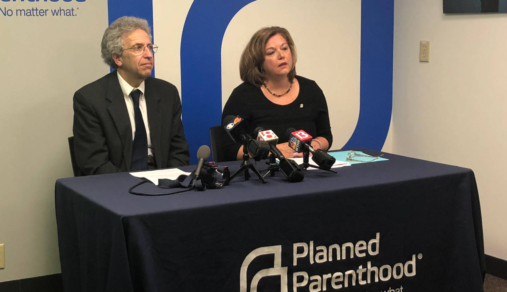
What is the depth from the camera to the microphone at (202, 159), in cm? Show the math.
Opposite edges: (209, 147), (194, 177)
Actual size across the line of sight: about 12.0 cm
Size in pixels = sqrt((209 - 194)^2 + (177 - 147)^2) = 34 px
Focal length: about 550 px
Distance = focal length * actual size / size in pixels = 550 * 12.0 / 34 = 194.1 cm
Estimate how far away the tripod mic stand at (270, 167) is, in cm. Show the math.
Opposite edges: (270, 154), (264, 177)
Actual size across the line of sight: about 9.6 cm
Size in pixels = sqrt((270 - 264)^2 + (177 - 154)^2) = 24 px
Distance = focal length * actual size / size in pixels = 550 * 9.6 / 24 = 220.0 cm
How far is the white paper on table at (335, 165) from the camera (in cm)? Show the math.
Opposite edges: (296, 163), (350, 163)
Actual size across the line of sight: about 23.3 cm
Size in pixels = 350 - 296 = 54 px
Distance = focal length * actual size / size in pixels = 550 * 23.3 / 54 = 237.3 cm
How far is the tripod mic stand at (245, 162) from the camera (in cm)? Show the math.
Opposite edges: (227, 181), (266, 181)
Actual size across the line of sight: about 14.7 cm
Size in pixels = 266 - 227 = 39 px
Distance = focal length * actual size / size in pixels = 550 * 14.7 / 39 = 207.3 cm
